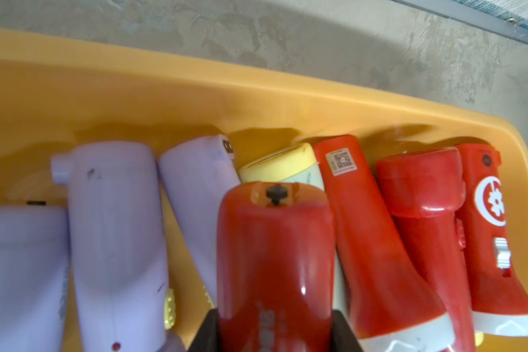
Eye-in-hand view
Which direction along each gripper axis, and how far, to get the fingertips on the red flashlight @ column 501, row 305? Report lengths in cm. Right by 13cm; down by 5cm; forward by 5cm.
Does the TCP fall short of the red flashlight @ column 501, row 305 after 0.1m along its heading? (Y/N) N.
